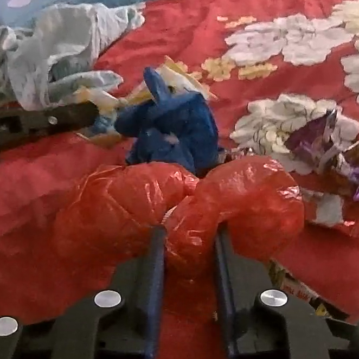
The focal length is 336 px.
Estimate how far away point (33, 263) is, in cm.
23.1
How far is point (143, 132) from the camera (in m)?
0.231
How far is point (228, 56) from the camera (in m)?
0.386
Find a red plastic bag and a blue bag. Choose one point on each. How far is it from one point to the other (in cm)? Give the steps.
Red plastic bag: pixel (239, 191), depth ≈ 11.6 cm
Blue bag: pixel (179, 126), depth ≈ 22.9 cm
Gap in the image plane ≈ 4.0 cm
Depth gap = 22.9 − 11.6 = 11.3 cm
Total distance = √(gap in the image plane² + depth gap²) = √(4.0² + 11.3²) = 12.0 cm
